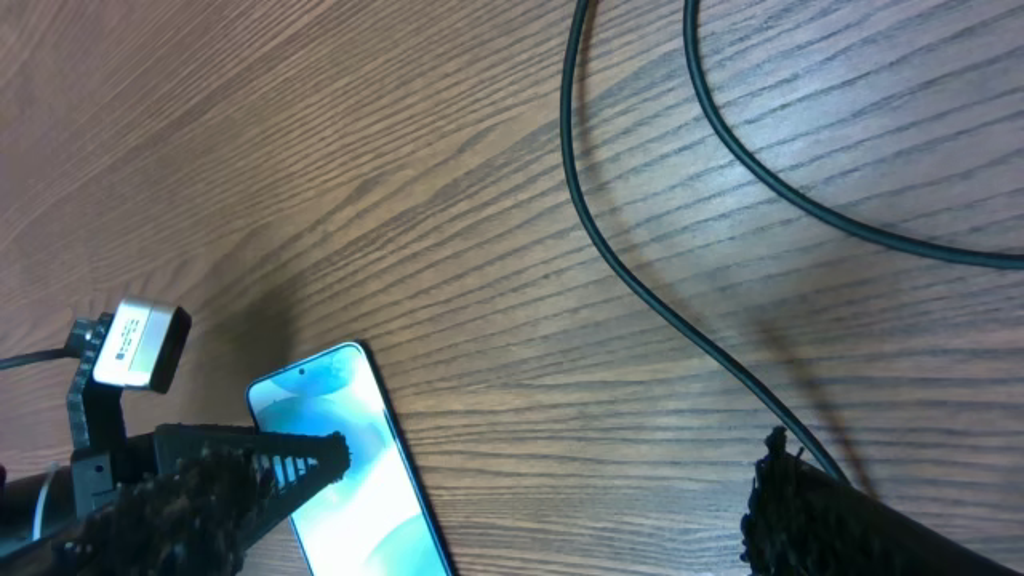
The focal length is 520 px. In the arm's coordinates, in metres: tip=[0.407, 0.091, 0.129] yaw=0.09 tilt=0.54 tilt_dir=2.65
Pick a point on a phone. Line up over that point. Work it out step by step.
Phone: pixel (364, 527)
Spot straight below the gripper: (655, 329)
Offset right in the image ≈ -0.160 m
Offset up in the image ≈ -0.135 m
Image right, in the arm's axes = (cos(yaw), sin(yaw)) = (cos(0.09), sin(0.09)) = (0.996, 0.090)
Image up, in the arm's axes = (-sin(yaw), cos(yaw)) = (-0.090, 0.996)
Move = offset right × image right + offset up × image up = -0.160 × (0.996, 0.090) + (-0.135) × (-0.090, 0.996) = (-0.147, -0.149) m
New position = tip + move = (0.407, 0.091) + (-0.147, -0.149) = (0.260, -0.058) m
Distance to move = √((-0.147)² + (-0.149)²) = 0.209 m
Lined up to begin with (within 0.02 m)? 0.209 ≥ 0.02, so no
